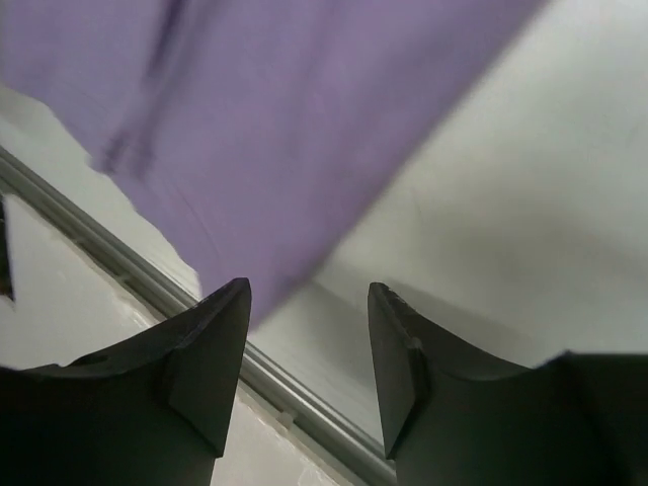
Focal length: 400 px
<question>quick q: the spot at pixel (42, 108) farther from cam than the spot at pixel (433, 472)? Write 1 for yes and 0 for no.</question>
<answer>1</answer>
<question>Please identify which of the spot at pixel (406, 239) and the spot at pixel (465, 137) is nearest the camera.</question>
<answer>the spot at pixel (465, 137)</answer>
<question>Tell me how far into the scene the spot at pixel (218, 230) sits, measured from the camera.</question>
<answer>about 0.206 metres</answer>
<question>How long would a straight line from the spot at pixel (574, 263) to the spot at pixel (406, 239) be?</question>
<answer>about 0.056 metres</answer>
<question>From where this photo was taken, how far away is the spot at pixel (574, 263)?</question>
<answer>about 0.126 metres</answer>
